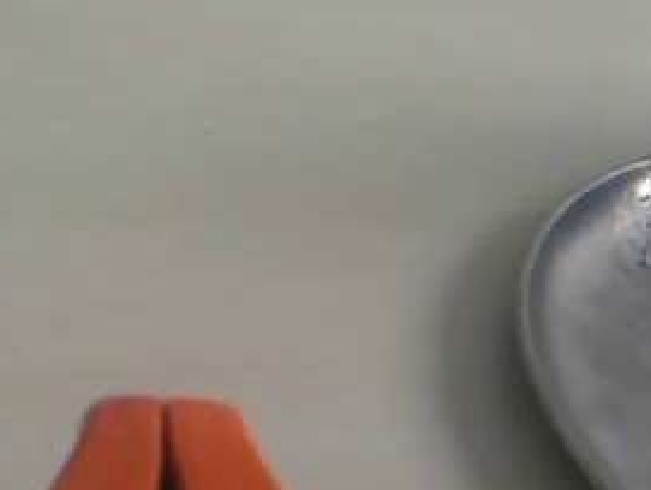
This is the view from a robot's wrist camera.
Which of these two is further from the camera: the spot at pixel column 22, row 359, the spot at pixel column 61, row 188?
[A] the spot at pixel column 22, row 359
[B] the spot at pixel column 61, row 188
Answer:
[B] the spot at pixel column 61, row 188
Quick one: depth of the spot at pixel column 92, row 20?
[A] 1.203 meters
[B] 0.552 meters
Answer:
[B] 0.552 meters
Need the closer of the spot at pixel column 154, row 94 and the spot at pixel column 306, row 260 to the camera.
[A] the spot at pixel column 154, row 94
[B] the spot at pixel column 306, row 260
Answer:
[B] the spot at pixel column 306, row 260
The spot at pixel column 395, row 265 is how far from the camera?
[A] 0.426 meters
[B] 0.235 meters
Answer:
[A] 0.426 meters
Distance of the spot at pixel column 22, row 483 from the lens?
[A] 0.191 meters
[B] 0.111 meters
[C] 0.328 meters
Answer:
[C] 0.328 meters
